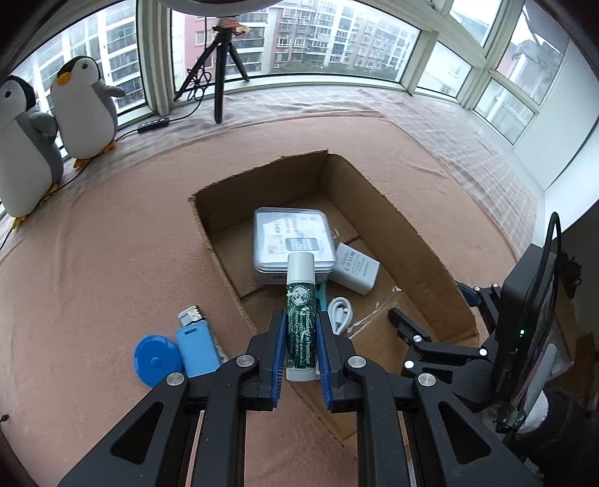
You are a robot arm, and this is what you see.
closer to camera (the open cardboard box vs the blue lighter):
blue lighter
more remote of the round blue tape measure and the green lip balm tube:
round blue tape measure
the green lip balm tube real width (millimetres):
14
